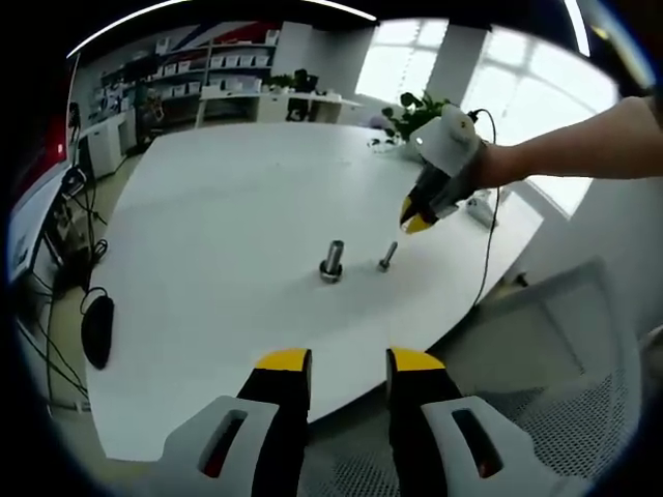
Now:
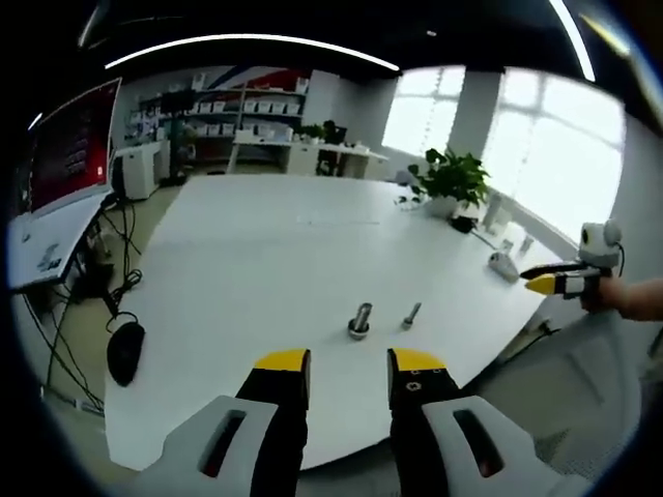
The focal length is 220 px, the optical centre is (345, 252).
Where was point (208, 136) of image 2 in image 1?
[174, 97]
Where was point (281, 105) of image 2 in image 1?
[249, 57]
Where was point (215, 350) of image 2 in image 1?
[185, 309]
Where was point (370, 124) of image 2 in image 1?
[343, 73]
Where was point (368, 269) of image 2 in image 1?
[339, 210]
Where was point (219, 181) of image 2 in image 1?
[185, 137]
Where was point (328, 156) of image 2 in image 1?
[299, 105]
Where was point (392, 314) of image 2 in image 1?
[365, 254]
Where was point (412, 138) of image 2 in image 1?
[388, 86]
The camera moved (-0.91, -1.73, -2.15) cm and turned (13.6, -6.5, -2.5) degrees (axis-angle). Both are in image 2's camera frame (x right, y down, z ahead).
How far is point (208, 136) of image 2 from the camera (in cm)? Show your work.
Match in image 1: (174, 97)
Lens distortion: too large to triangulate
Depth by eye ~ 397.0 cm
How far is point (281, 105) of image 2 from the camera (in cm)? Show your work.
Match in image 1: (249, 57)
Lens distortion: too large to triangulate
Depth by eye ~ 433.0 cm
